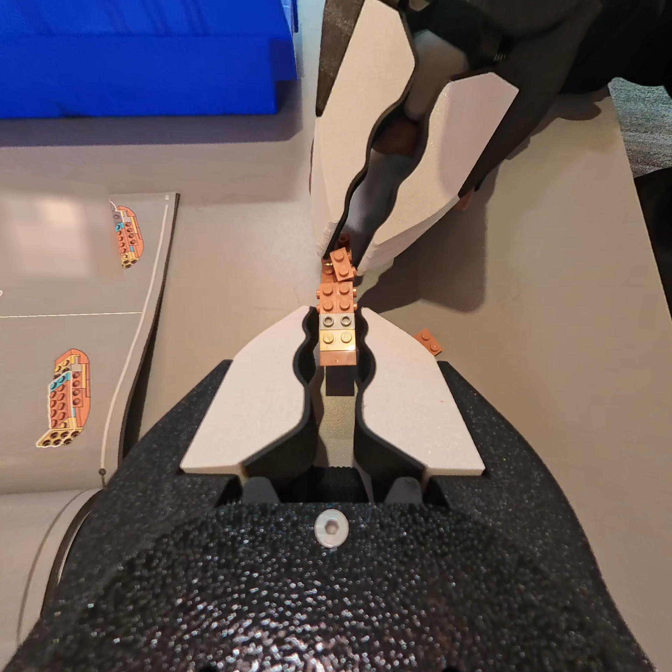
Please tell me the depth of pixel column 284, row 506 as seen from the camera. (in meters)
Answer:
0.052
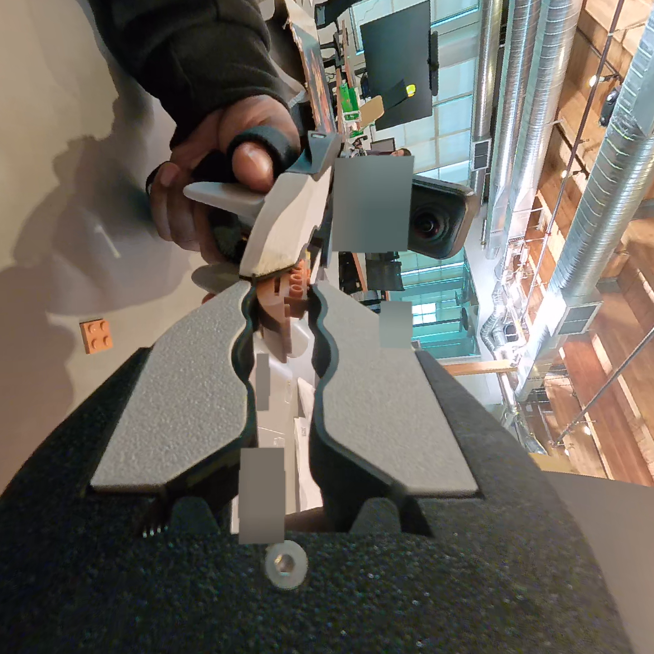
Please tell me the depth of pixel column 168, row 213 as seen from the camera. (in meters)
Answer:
0.207
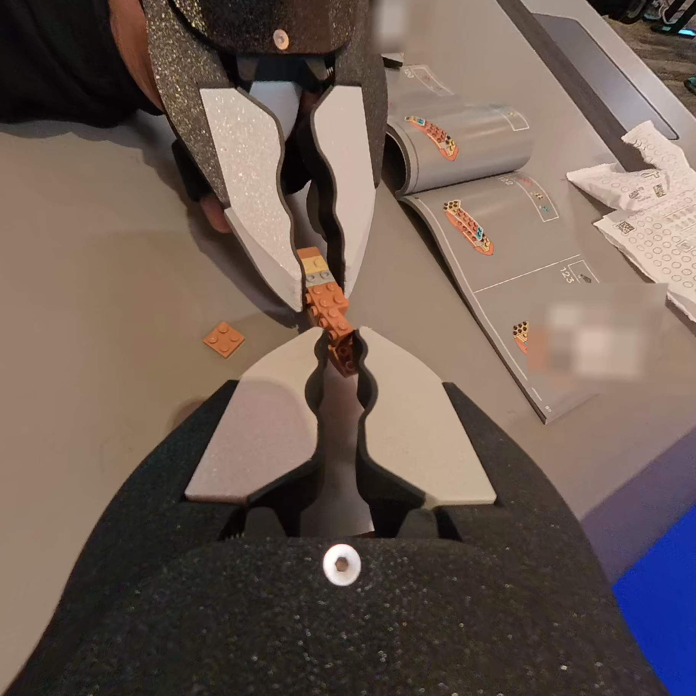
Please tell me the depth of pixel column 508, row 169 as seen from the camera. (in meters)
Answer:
0.269
